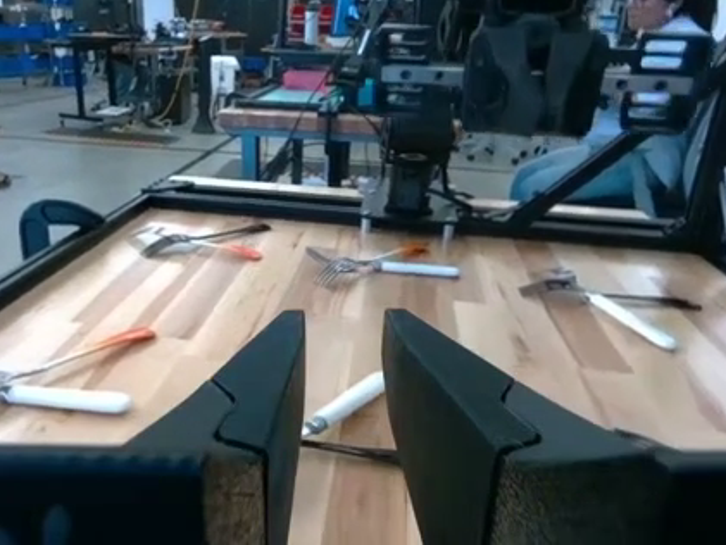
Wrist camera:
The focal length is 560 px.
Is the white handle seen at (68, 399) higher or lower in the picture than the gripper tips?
lower
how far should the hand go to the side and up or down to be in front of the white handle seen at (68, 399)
0.169 meters to the left and 0.177 meters down
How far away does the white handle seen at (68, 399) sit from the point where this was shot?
0.380 meters
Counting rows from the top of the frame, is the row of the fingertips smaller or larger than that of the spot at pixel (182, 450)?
smaller
